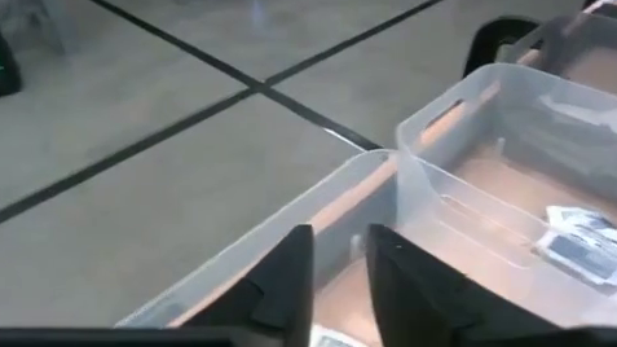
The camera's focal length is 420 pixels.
Determine whether pixel [21, 218] or pixel [131, 126] is closer to the camera. -> pixel [21, 218]
Say how far pixel [131, 126] is from pixel [611, 235]. (Unit: centimetres) Leave out the unit. -> 186
Find the distance between pixel [181, 233] and the camera. (Unit: centimetres) Leave out the unit. -> 137
Is pixel [190, 158] less than 96 cm away from where the picture was taken? -> Nope.
Length of the straight line joining pixel [190, 158] and pixel [492, 140] (centimetres)? Leave out the unit. -> 145
How far away from the viewer does pixel [492, 140] sit (centimetres)? Leave out the unit. -> 34
what is distance of pixel [611, 235] to the camera
(Unit: centimetres) Leave out the unit. -> 26
How far would I have to move to get from pixel [181, 233] to pixel [3, 244] in a straight line (centimetres)? Leave out the unit. -> 59
